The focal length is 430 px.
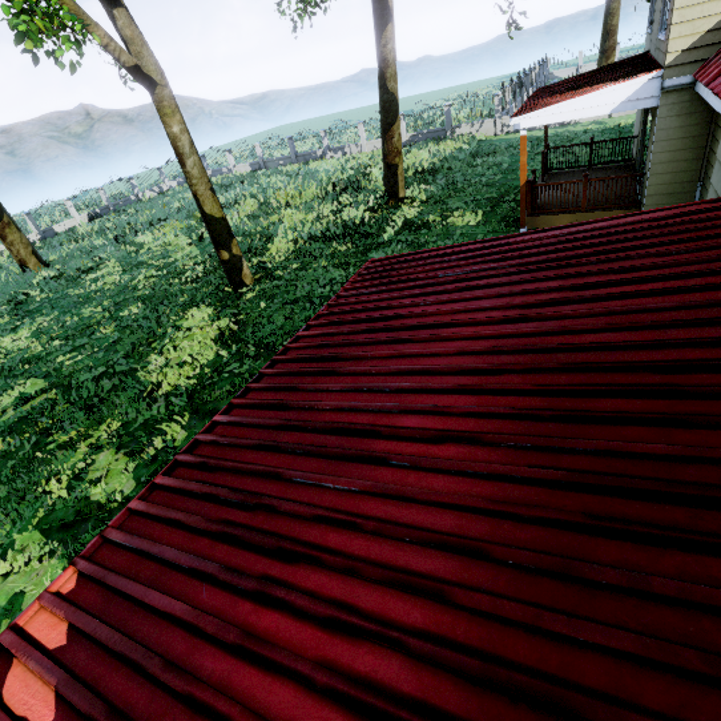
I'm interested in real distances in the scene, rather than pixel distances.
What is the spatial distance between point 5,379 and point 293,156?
28894 mm

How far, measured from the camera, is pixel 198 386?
9284mm

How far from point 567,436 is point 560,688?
0.92 m

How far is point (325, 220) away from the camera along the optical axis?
17.3 metres

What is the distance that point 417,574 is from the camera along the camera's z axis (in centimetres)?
149

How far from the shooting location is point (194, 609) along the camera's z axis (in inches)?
64.0

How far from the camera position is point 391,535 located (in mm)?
1638

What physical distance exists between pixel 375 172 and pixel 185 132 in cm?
1454

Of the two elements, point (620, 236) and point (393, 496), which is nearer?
point (393, 496)

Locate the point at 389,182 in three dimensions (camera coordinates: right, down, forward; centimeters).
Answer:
(119, -751, 1788)

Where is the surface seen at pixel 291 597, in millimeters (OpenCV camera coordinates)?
(-249, 854, 1541)

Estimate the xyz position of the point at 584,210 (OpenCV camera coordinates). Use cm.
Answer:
(632, -425, 1216)

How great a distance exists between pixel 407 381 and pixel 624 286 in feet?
4.67

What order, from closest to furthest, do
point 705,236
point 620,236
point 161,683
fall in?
point 161,683 → point 705,236 → point 620,236

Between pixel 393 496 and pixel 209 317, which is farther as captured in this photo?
pixel 209 317

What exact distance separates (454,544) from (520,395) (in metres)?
0.86

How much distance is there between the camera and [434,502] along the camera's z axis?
1.70 meters

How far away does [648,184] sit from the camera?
422 inches

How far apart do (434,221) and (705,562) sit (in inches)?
602

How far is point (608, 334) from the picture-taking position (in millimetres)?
2255

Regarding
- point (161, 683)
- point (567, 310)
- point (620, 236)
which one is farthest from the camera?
point (620, 236)

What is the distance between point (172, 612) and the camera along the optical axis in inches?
64.9

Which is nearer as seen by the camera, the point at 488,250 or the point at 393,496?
the point at 393,496
